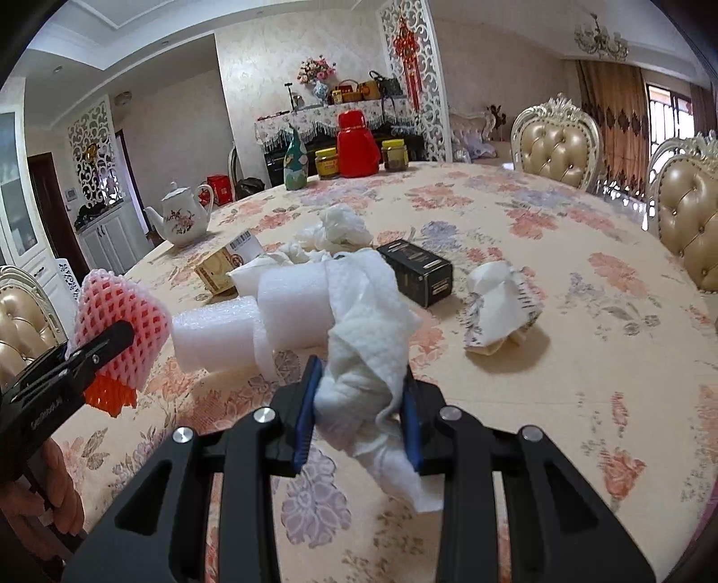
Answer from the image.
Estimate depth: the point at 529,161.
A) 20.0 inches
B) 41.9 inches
B) 41.9 inches
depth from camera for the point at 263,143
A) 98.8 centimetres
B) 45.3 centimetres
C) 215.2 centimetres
C) 215.2 centimetres
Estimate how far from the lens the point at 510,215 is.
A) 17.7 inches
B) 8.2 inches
A) 17.7 inches
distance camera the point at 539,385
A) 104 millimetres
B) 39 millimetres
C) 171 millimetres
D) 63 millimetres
C) 171 millimetres
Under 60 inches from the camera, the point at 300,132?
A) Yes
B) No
B) No
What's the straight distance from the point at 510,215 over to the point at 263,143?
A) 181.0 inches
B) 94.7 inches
B) 94.7 inches
